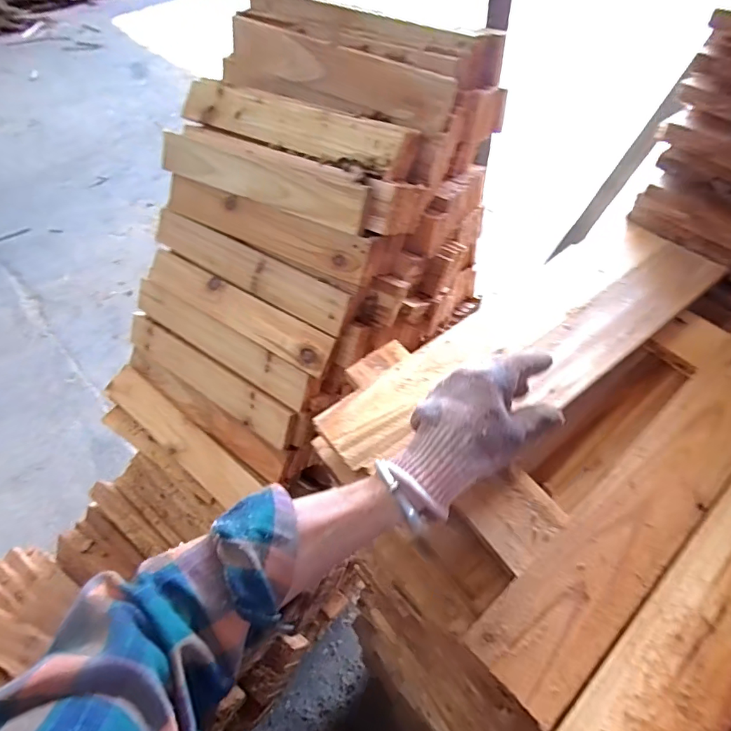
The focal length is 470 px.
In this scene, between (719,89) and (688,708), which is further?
(719,89)

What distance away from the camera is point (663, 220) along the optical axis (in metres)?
0.596

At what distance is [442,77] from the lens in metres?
0.667

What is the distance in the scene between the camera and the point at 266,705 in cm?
93.1

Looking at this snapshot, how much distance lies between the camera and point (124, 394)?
101.4 cm

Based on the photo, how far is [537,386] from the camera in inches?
18.70

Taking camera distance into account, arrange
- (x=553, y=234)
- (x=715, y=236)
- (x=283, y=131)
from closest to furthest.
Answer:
1. (x=715, y=236)
2. (x=283, y=131)
3. (x=553, y=234)

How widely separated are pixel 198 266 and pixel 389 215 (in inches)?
15.92

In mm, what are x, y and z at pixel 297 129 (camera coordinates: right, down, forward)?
(-110, -383, 767)

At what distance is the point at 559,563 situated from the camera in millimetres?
372

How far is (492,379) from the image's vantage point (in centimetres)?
34.0

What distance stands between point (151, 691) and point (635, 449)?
409 mm

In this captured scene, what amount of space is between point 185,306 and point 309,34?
525 mm

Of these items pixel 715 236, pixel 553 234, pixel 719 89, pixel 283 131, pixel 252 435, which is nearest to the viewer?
pixel 719 89

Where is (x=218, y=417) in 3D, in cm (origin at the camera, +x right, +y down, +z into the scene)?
(-28.3, 10.0, 90.7)

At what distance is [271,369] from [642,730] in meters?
0.661

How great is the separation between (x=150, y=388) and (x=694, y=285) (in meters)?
0.979

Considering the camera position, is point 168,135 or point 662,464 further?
point 168,135

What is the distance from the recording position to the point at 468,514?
0.419 m

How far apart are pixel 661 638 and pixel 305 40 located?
2.993 feet

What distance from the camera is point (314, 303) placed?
29.98 inches

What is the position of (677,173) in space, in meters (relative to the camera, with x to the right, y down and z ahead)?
(0.375, -0.230, 0.566)
